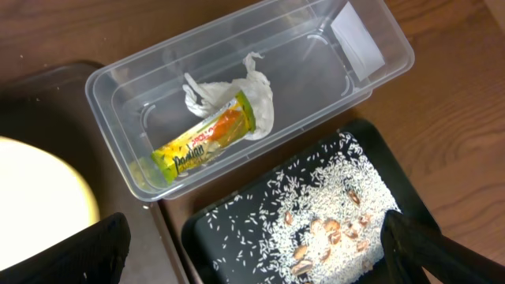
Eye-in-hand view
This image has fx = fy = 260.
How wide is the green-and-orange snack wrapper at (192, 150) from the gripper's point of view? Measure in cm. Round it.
Close to 4 cm.

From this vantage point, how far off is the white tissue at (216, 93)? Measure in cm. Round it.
Close to 32 cm.

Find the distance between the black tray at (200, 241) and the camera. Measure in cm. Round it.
Close to 32 cm.

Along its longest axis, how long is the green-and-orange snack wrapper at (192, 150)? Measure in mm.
Around 130 mm long.

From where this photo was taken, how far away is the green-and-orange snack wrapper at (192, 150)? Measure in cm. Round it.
It's roughly 31 cm from the lens.

